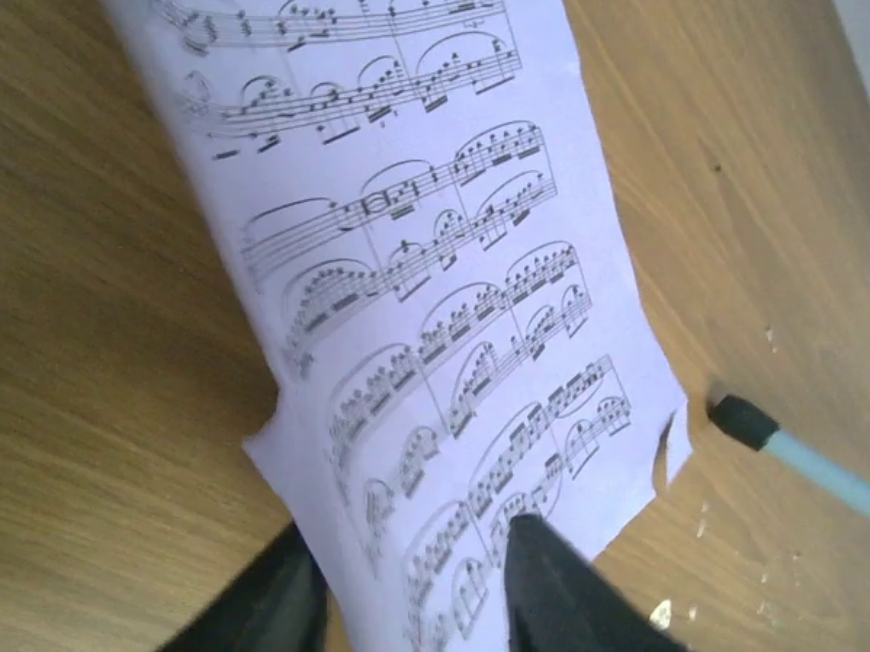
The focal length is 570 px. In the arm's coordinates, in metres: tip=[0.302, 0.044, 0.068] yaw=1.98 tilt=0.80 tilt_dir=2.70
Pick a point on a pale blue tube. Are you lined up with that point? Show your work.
Pale blue tube: pixel (825, 472)
Going straight down, the gripper lands at: (276, 497)
Gap right in the picture ≈ 0.236 m
Gap up in the picture ≈ -0.016 m (measured in the arm's xy plane; from this camera angle, the point appears above the landing spot)
Picture right, in the arm's axes = (cos(yaw), sin(yaw)) = (cos(1.98), sin(1.98)) = (-0.398, 0.917)
Picture up, in the arm's axes = (-sin(yaw), cos(yaw)) = (-0.917, -0.398)
Move = gap right × picture right + gap up × picture up = 0.236 × (-0.398, 0.917) + (-0.016) × (-0.917, -0.398) = (-0.079, 0.223) m
Target = tip + move = (0.302, 0.044) + (-0.079, 0.223) = (0.223, 0.267) m
Distance to move = √((-0.079)² + 0.223²) = 0.237 m
Lined up (within 0.02 m)? 0.237 ≥ 0.02, so no
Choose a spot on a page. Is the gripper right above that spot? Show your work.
Page: pixel (389, 153)
Going straight down, the gripper lands at: (276, 497)
Gap right in the picture ≈ 0.033 m
Gap up in the picture ≈ 0.092 m
Picture right, in the arm's axes = (cos(yaw), sin(yaw)) = (cos(1.98), sin(1.98)) = (-0.398, 0.917)
Picture up, in the arm's axes = (-sin(yaw), cos(yaw)) = (-0.917, -0.398)
Move = gap right × picture right + gap up × picture up = 0.033 × (-0.398, 0.917) + 0.092 × (-0.917, -0.398) = (-0.097, -0.006) m
Target = tip + move = (0.302, 0.044) + (-0.097, -0.006) = (0.205, 0.038) m
Distance to move = √((-0.097)² + (-0.006)²) = 0.097 m
Lined up (within 0.02 m)? 0.097 ≥ 0.02, so no
